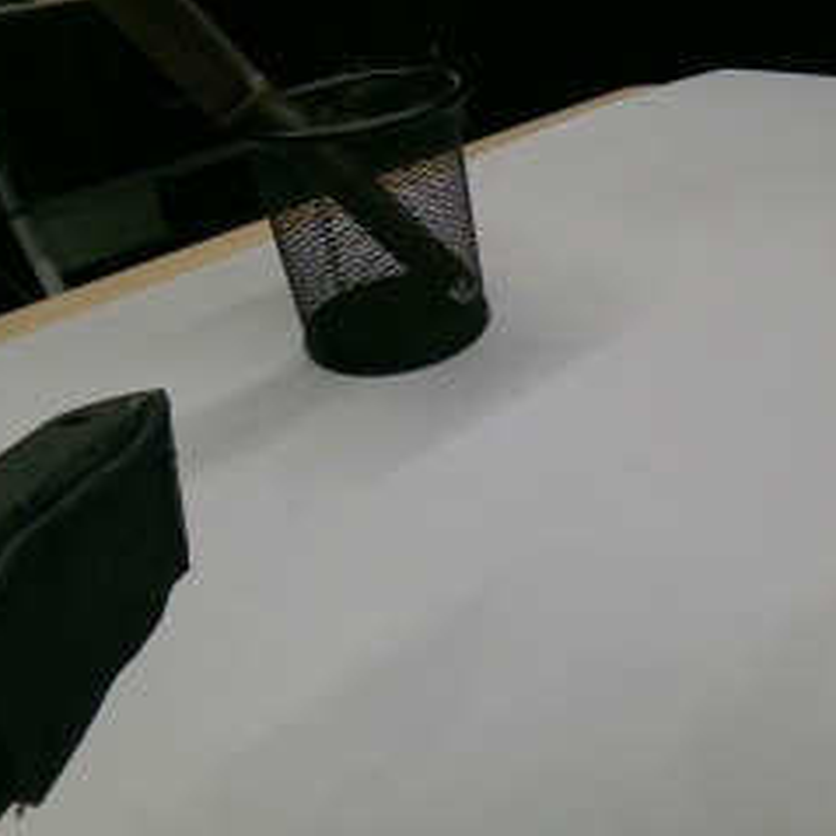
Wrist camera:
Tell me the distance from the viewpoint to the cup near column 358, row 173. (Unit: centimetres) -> around 26.7 cm
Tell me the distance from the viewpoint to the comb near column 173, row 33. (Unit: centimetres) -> around 24.4 cm
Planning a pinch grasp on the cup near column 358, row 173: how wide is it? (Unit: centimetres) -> around 7.6 cm
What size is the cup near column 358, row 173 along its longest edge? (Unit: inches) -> around 4.7 in
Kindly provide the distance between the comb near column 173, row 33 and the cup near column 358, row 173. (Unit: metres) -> around 0.072 m
